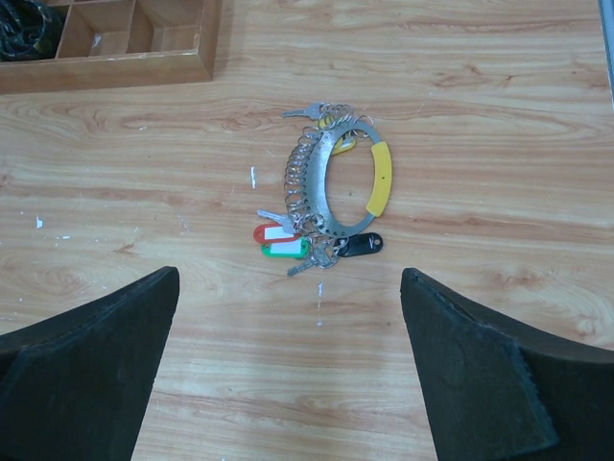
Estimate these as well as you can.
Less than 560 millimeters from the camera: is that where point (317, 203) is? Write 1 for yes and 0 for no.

1

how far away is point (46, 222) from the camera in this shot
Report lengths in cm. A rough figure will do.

42 centimeters.

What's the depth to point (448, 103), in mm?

411 millimeters.

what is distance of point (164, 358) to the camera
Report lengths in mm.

362 millimeters.

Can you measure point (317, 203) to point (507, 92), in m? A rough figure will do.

0.25 meters.

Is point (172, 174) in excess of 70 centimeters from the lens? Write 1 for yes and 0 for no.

0

